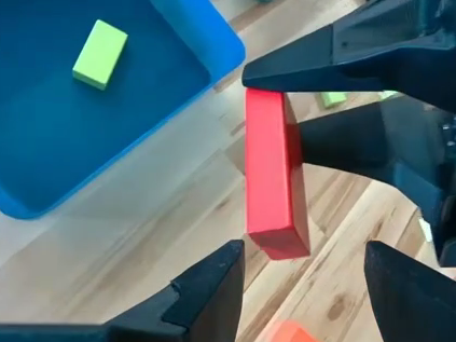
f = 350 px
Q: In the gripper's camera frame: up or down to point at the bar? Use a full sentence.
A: Judging by the wrist camera, the tool tip reaches alignment with the bar by moving up.
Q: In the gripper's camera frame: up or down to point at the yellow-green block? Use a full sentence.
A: Judging by the wrist camera, the tool tip reaches alignment with the yellow-green block by moving up.
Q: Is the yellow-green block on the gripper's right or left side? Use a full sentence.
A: For alignment with the yellow-green block, the direction of travel is left.
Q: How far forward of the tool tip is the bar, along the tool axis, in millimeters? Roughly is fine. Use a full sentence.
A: Measured along the approach axis, the fingertips are short of the bar by 18 mm.
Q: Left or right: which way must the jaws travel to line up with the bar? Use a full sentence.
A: To bring the tool in line with the bar, nudge it left.
